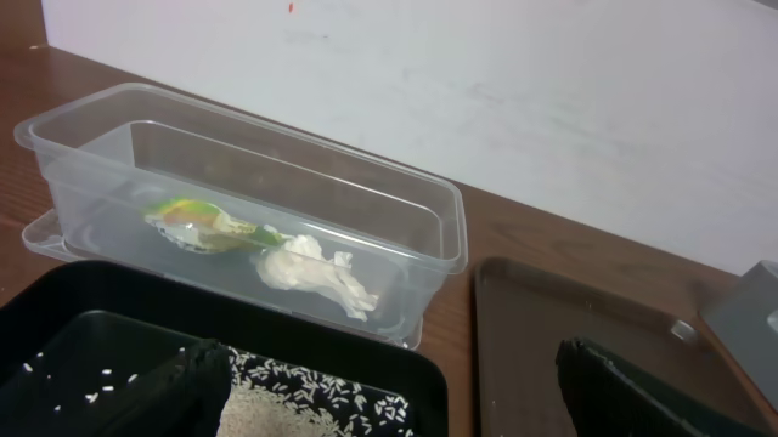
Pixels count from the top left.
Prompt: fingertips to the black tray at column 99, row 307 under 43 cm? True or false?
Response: true

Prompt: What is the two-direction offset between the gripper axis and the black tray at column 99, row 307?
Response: left: 20.3 cm and down: 10.2 cm

